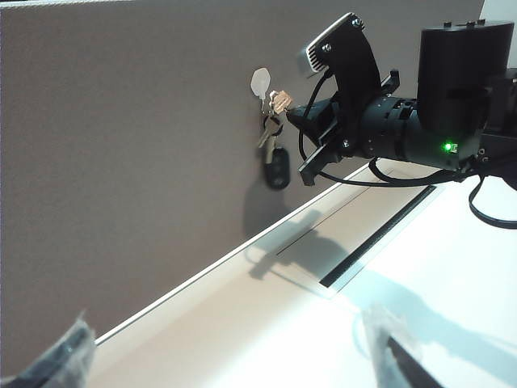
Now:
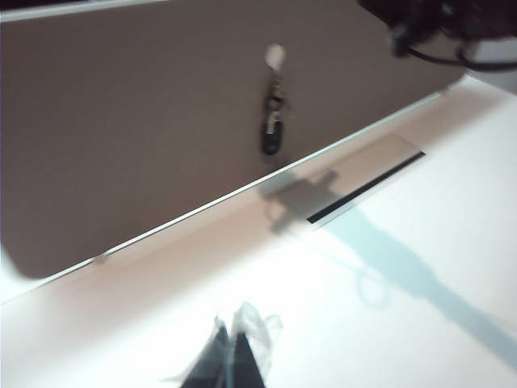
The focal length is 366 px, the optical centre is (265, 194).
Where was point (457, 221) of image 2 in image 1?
[503, 258]
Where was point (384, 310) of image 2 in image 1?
out of view
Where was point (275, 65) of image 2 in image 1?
[262, 94]
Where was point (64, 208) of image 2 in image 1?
out of view
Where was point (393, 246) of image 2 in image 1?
[439, 301]
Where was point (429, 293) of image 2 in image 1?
[503, 360]
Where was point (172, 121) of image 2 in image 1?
[136, 170]
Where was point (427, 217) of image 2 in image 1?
[467, 258]
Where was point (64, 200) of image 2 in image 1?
out of view
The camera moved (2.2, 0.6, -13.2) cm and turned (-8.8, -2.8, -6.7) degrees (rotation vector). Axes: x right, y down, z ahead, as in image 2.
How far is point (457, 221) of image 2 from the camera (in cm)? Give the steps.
Match in image 1: (503, 258)
Lens distortion: small
Corrected for the turn = (503, 258) rotated by (8.8, 2.8, 6.7) degrees = (518, 231)
Shift in x = 518 - 457 = 61 px
Pixels from centre = 518 - 265 = 253 px
Depth = (focal length × move right - pixels from centre × move ahead) / shift = (366 × 2.2 - 253 × (-13.2)) / 61 = (805.2 - (-3339.6)) / 61 = 4144.8 / 61 = 67.9 cm
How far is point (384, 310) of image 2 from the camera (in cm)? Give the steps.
Match in image 1: out of view, so can't triangulate
Depth ≈ 53.4 cm
